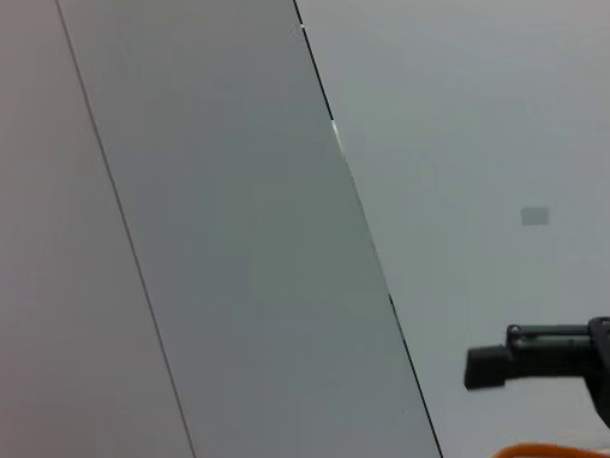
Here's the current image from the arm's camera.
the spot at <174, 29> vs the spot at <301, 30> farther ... The spot at <301, 30>.
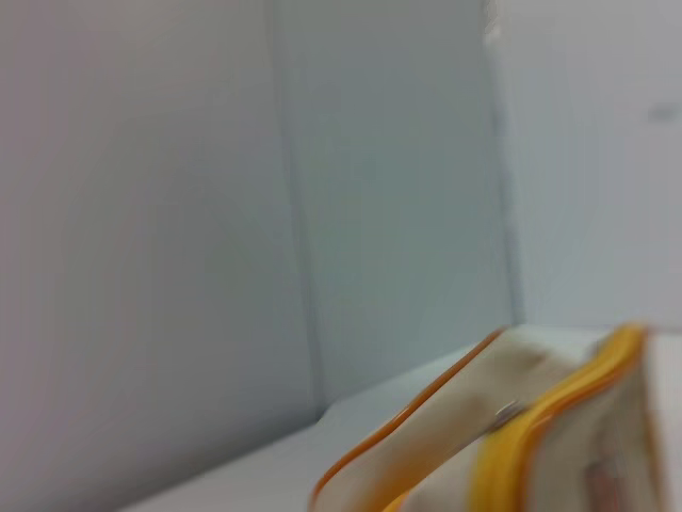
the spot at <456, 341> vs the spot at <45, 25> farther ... The spot at <456, 341>.
